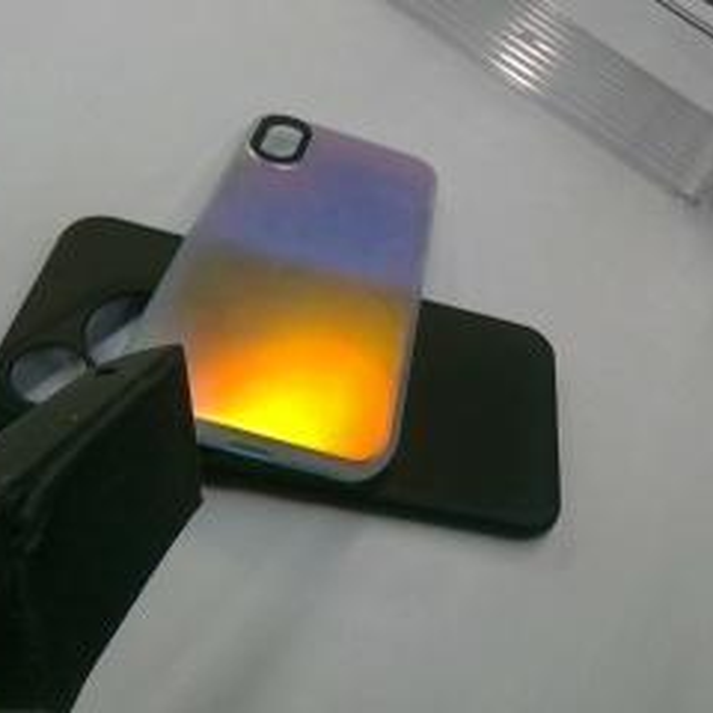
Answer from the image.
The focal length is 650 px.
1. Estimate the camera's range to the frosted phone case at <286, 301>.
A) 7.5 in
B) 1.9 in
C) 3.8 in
A) 7.5 in
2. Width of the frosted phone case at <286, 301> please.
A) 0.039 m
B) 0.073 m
B) 0.073 m
